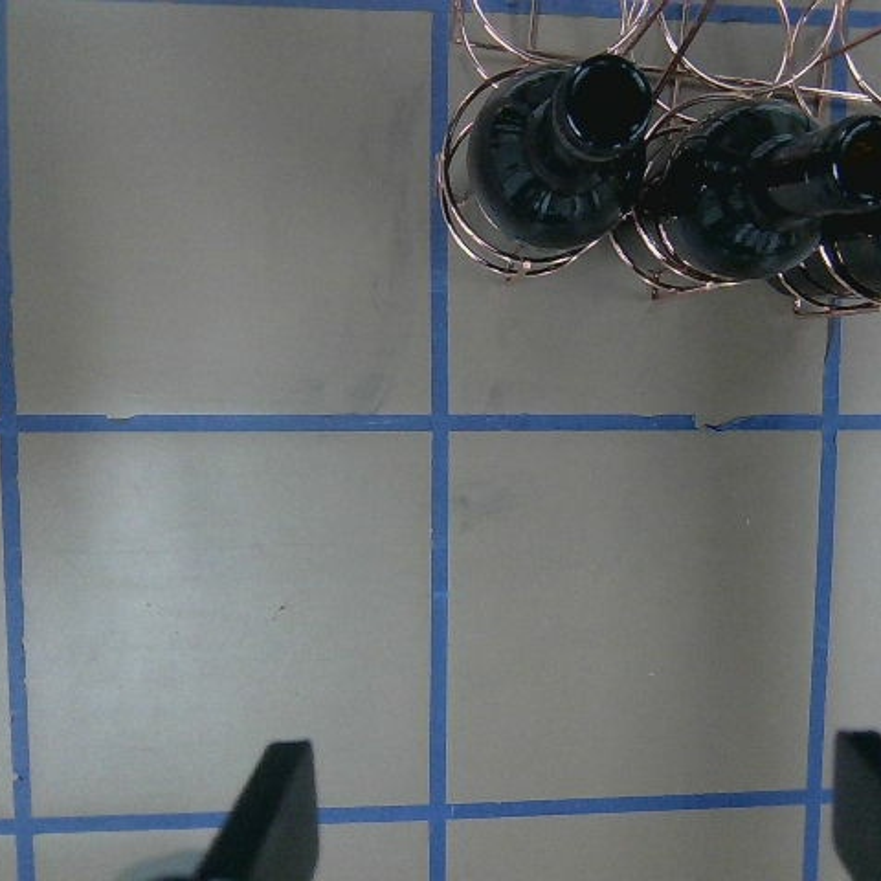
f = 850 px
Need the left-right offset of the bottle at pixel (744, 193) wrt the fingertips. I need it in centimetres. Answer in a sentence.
The off-center distance of the bottle at pixel (744, 193) from the gripper centerline is 7.8 cm right.
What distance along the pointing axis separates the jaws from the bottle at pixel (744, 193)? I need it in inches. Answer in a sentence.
The along-axis distance from the fingertips to the bottle at pixel (744, 193) works out to 6.9 in.
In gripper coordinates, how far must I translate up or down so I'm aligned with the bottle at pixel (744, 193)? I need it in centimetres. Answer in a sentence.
In gripper coordinates, the vertical correction needed to align with the bottle at pixel (744, 193) is 13.7 cm up.
